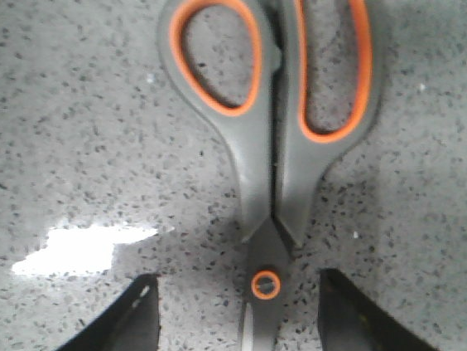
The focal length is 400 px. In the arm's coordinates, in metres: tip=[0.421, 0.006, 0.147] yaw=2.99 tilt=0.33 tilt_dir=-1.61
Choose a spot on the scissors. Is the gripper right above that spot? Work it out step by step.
Scissors: at (280, 161)
Where the gripper would land: (243, 273)
Offset right in the picture ≈ 0.015 m
Offset up in the picture ≈ 0.041 m
Picture right, in the arm's axes = (cos(yaw), sin(yaw)) = (cos(2.99), sin(2.99)) = (-0.989, 0.151)
Picture up, in the arm's axes = (-sin(yaw), cos(yaw)) = (-0.151, -0.989)
Move = offset right × picture right + offset up × picture up = 0.015 × (-0.989, 0.151) + 0.041 × (-0.151, -0.989) = (-0.021, -0.038) m
New position = tip + move = (0.421, 0.006) + (-0.021, -0.038) = (0.400, -0.032) m
Length of the move = √((-0.021)² + (-0.038)²) = 0.043 m
Lined up (within 0.02 m)? 0.043 ≥ 0.02, so no
